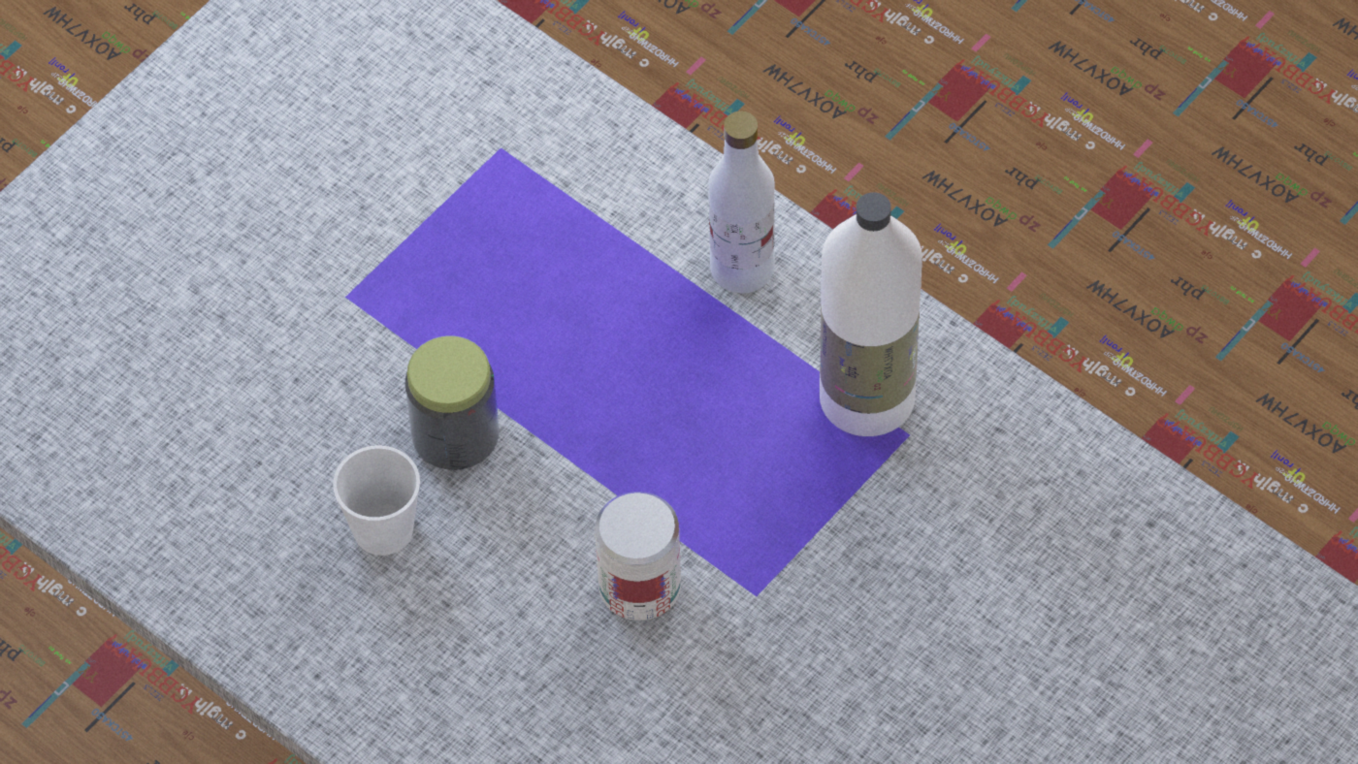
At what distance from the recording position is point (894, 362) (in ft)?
13.443

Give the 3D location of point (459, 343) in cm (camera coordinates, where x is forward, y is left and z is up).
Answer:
(412.2, 19.7, 3.4)

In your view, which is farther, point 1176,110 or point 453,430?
point 1176,110

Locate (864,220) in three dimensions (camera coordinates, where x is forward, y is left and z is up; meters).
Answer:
(3.950, -0.160, 0.139)

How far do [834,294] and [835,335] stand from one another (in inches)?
2.59

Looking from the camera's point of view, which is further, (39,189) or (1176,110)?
(1176,110)

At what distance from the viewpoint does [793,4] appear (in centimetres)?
540.9

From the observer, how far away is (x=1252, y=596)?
4.102 meters

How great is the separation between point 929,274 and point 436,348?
1.200m

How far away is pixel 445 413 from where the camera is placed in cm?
410.2

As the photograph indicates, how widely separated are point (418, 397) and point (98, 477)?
0.319 m

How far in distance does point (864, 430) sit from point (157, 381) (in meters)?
0.655

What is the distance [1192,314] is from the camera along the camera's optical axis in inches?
203.62

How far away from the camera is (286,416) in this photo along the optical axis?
421.9 cm

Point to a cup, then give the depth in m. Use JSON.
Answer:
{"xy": [378, 497], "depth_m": 4.156}

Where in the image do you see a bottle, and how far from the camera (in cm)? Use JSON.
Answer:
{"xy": [869, 320], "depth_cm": 402.8}

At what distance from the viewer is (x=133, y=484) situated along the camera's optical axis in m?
4.184

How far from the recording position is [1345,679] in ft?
13.309
